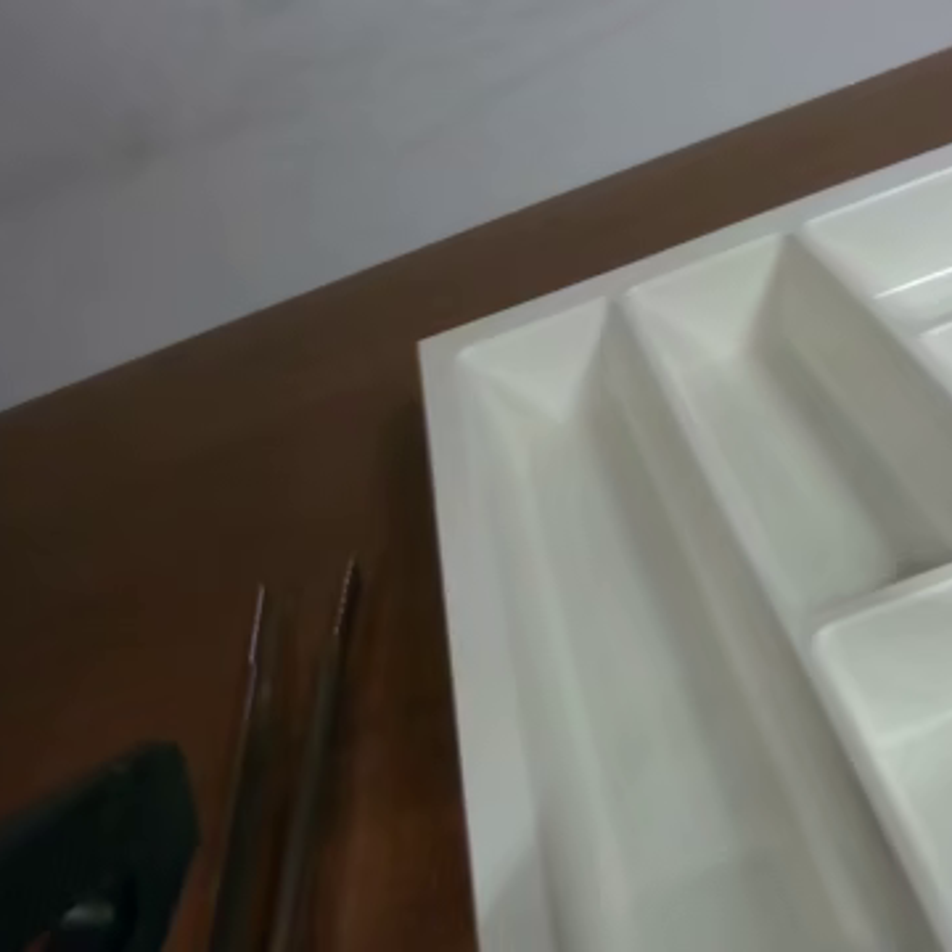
Does the thin metal utensil at pixel [321, 725] lie on the left-hand or right-hand side of the gripper? Answer: Left.
